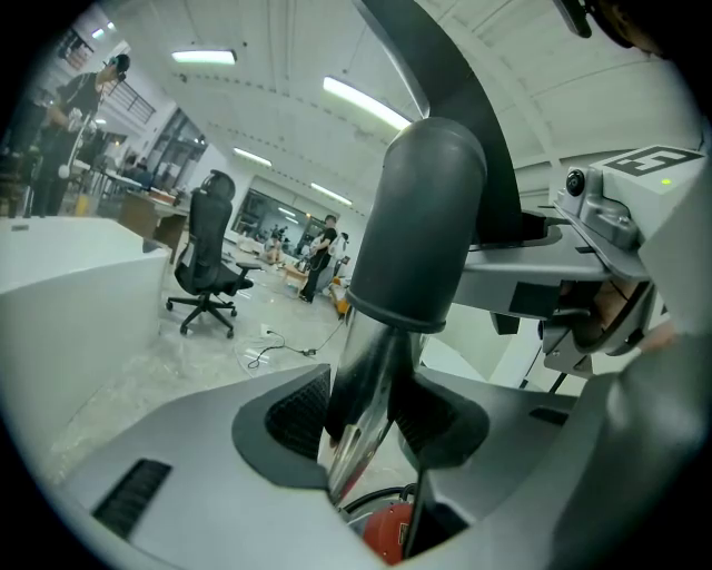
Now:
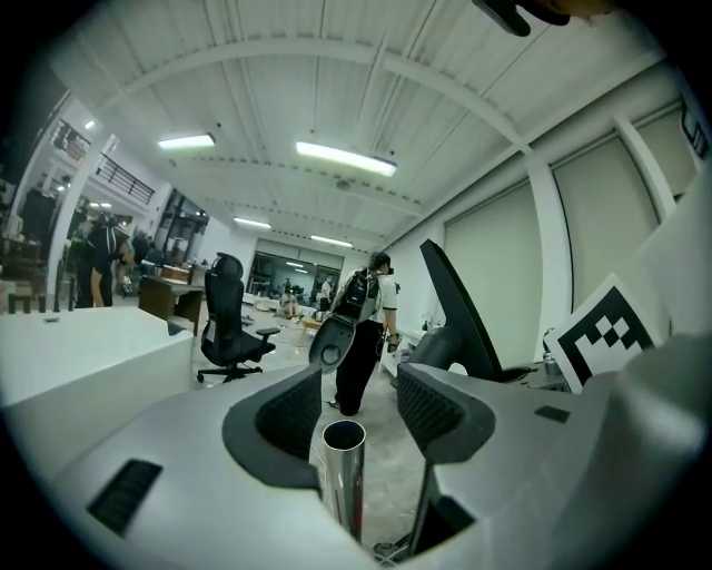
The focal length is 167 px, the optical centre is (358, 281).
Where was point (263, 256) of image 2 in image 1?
[255, 195]
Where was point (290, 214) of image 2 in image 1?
[295, 156]
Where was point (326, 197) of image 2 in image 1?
[338, 146]
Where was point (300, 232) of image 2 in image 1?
[301, 177]
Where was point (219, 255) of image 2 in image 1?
[213, 172]
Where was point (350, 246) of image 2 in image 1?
[349, 205]
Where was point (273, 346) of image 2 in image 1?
[250, 284]
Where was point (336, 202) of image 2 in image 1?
[347, 153]
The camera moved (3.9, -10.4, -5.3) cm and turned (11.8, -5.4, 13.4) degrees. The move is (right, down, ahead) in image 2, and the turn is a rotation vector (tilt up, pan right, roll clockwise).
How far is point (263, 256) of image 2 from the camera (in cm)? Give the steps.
In image 1: (255, 195)
Lens distortion: too large to triangulate
Estimated depth ≈ 455.3 cm
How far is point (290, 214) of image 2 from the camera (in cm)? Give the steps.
In image 1: (295, 156)
Lens distortion: too large to triangulate
Estimated depth ≈ 427.8 cm
